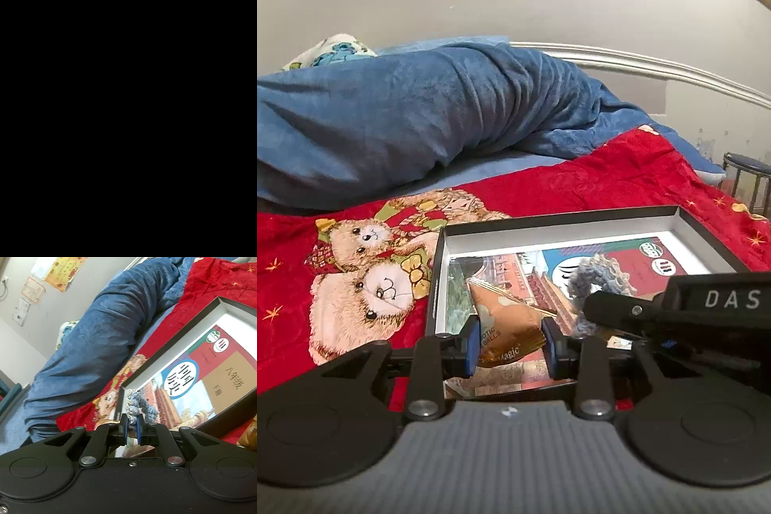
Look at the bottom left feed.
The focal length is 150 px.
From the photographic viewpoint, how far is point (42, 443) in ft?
0.211

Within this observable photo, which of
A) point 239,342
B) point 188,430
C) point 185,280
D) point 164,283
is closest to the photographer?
point 188,430

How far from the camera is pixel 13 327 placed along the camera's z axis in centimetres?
115.2

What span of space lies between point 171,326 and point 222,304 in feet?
0.739

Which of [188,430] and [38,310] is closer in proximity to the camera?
[188,430]

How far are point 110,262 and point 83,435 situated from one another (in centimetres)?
119.0

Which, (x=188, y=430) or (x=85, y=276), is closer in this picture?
(x=188, y=430)

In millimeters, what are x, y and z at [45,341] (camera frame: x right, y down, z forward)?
(-822, -423, 1245)

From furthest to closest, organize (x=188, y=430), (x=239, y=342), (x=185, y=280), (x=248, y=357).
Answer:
(x=185, y=280), (x=239, y=342), (x=248, y=357), (x=188, y=430)

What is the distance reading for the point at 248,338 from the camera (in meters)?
0.154

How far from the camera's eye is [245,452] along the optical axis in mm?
49

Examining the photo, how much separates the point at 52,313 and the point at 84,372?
892mm

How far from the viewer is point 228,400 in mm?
145

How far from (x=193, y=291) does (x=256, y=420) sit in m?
0.519

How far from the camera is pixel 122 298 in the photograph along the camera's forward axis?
0.539 m

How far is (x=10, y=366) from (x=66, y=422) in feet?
3.027

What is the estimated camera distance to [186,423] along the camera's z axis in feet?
0.613

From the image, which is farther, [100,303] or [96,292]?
[96,292]

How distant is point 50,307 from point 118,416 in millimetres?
1254

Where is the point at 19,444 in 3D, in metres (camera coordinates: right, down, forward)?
(-0.726, 0.398, 0.723)

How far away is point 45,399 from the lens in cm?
60.7

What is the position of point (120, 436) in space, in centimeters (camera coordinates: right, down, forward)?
(-0.5, 3.4, 9.3)

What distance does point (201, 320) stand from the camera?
25.0 centimetres
